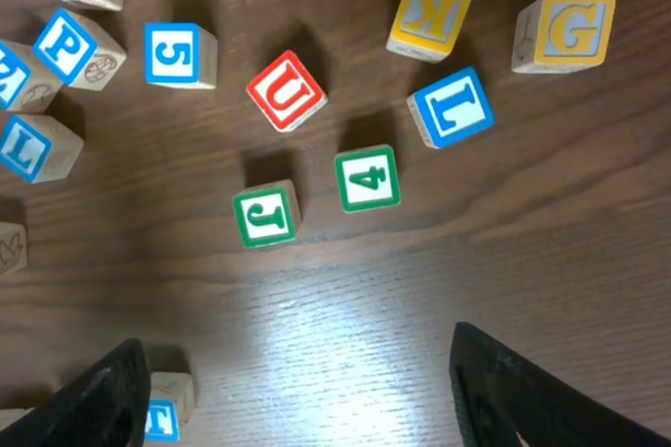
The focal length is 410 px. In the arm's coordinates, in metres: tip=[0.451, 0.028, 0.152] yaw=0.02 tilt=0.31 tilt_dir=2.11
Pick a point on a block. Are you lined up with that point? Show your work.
Block: at (566, 22)
Spot straight below the gripper: (331, 234)
Error right in the picture ~ 0.105 m
Error up in the picture ~ 0.108 m
Picture right, in the arm's axes = (cos(yaw), sin(yaw)) = (cos(0.02), sin(0.02)) = (1.000, 0.020)
Picture up, in the arm's axes = (-sin(yaw), cos(yaw)) = (-0.020, 1.000)
Move = error right * picture right + error up * picture up = 0.105 * (1.000, 0.020) + 0.108 * (-0.020, 1.000) = (0.103, 0.110) m
Goal = tip + move = (0.451, 0.028) + (0.103, 0.110) = (0.554, 0.138) m
Distance to move = sqrt(0.103**2 + 0.110**2) = 0.151 m
Lined up (within 0.02 m)? 0.151 >= 0.02, so no
